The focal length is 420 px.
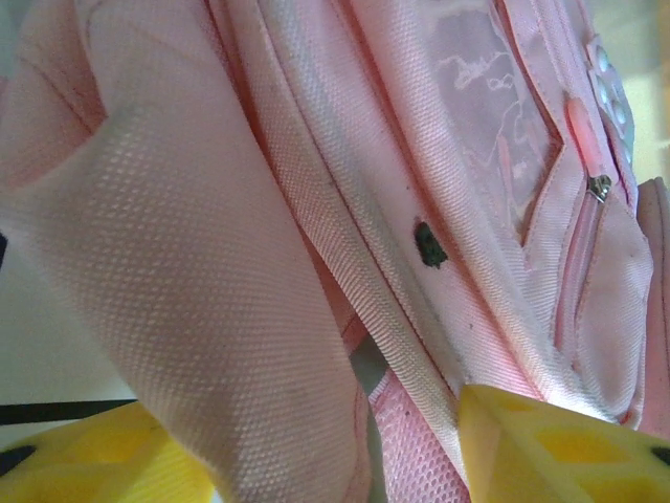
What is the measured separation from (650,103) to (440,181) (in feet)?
1.56

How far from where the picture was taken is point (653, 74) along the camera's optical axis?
39.9 centimetres

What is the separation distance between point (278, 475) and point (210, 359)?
2.1 centimetres

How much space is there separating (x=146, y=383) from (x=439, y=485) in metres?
0.08

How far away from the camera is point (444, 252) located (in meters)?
0.11

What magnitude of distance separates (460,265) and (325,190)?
46 millimetres

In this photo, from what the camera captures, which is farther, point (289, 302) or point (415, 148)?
point (415, 148)

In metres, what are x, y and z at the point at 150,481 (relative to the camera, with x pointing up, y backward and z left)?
(-0.032, -0.058, 0.026)

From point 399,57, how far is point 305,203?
0.05 meters

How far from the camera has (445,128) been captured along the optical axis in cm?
11.1

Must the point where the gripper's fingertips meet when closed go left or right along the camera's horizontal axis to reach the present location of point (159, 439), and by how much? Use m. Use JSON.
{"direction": "left", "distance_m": 0.030}

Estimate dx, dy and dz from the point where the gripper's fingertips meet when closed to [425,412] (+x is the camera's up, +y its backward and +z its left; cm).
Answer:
(-0.5, -1.0, -2.2)

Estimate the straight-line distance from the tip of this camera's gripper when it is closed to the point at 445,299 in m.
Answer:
0.04

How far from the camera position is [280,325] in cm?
7.0

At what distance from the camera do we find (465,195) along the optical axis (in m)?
0.11

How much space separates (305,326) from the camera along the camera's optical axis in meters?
0.07

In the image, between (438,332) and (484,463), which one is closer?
(484,463)

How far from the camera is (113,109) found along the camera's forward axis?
0.06 m

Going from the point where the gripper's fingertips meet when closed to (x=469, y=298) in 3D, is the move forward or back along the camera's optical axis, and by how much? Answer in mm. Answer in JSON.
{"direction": "forward", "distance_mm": 21}

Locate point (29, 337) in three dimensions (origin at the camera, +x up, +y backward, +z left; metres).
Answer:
(-0.017, -0.085, 0.063)

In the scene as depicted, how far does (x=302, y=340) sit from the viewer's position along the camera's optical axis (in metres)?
0.07

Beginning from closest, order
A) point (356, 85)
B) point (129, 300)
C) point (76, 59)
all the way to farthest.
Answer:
point (129, 300), point (76, 59), point (356, 85)

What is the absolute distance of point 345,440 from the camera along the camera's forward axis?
0.07 meters

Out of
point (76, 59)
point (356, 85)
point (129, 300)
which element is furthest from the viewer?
point (356, 85)

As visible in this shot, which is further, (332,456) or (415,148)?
(415,148)

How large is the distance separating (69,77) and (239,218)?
0.05 m

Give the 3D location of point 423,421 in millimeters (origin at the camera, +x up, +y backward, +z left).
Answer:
(-44, -108, -24)
